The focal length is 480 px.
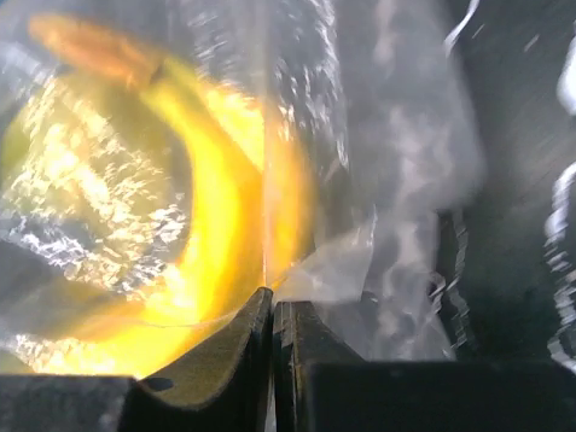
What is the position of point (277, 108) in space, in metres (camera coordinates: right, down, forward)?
(-0.004, -0.045, 0.201)

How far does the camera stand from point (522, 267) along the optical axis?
0.159 meters

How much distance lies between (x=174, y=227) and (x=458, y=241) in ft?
0.351

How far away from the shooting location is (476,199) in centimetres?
16.8

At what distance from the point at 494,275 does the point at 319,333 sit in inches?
3.61

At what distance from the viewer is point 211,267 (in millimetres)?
175

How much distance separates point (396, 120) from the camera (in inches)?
7.29

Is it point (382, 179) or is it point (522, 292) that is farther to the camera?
point (382, 179)

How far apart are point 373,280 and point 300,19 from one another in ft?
0.382

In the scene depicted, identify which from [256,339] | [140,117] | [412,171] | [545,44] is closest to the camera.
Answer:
[256,339]

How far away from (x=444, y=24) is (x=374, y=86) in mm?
33

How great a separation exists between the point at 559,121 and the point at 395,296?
0.083 metres

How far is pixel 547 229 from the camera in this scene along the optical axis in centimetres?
15.5

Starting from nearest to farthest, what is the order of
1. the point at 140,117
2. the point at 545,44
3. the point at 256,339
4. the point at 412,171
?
the point at 256,339
the point at 545,44
the point at 412,171
the point at 140,117

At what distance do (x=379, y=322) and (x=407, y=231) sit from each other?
3.7 cm

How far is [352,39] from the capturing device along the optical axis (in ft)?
0.645

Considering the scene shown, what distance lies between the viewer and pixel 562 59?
0.153 meters

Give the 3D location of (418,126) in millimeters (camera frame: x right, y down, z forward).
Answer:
(49, -34, 180)

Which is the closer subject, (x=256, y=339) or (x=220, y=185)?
(x=256, y=339)

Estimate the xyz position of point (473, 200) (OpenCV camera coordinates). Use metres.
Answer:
(0.067, -0.005, 0.169)

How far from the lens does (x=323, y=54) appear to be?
0.204 m

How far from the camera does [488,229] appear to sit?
0.166 metres
